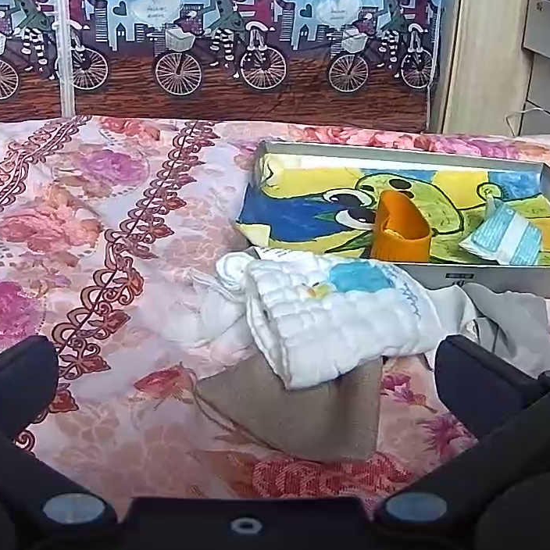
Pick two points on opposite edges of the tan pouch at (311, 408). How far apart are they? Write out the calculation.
Real span: about 10.9 cm
Edge pixels: (198, 402), (379, 412)
Span in pixels = sqrt((379 - 198)^2 + (412 - 402)^2) = 181 px
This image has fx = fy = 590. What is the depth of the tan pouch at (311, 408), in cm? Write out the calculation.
Depth = focal length * real span / span in pixels = 590 * 10.9 / 181 = 35.5 cm
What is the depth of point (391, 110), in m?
1.334
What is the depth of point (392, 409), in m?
0.347
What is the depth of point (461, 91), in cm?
133.9
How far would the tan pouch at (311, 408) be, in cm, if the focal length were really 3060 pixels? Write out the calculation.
Depth = focal length * real span / span in pixels = 3060 * 10.9 / 181 = 184.3 cm
